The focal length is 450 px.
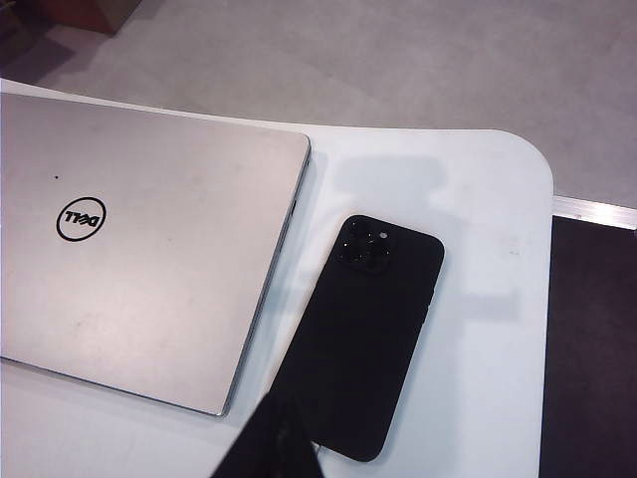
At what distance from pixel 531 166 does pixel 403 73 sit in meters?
1.074

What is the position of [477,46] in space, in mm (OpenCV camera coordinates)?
(460, -576, 1369)

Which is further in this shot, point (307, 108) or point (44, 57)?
point (44, 57)

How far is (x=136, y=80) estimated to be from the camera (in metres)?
1.443

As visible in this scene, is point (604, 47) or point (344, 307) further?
point (604, 47)

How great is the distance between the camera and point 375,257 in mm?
335

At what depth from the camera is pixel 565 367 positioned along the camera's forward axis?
0.427 metres

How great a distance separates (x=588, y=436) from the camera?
396 mm

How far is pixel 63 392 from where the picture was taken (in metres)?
0.321

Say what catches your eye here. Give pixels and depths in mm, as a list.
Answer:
- closed laptop (138, 260): 343 mm
- table (478, 209): 358 mm
- phone (373, 334): 310 mm

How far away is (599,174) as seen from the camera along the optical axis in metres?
1.137

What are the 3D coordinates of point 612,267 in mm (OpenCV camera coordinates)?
(307, 32, 484)

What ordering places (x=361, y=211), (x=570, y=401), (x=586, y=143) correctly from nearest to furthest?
(x=361, y=211) < (x=570, y=401) < (x=586, y=143)

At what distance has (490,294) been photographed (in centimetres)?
32.6

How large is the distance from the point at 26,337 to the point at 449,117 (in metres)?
1.166

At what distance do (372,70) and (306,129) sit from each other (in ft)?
3.457

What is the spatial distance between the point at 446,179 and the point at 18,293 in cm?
34.2

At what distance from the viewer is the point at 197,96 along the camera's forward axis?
1.389 m
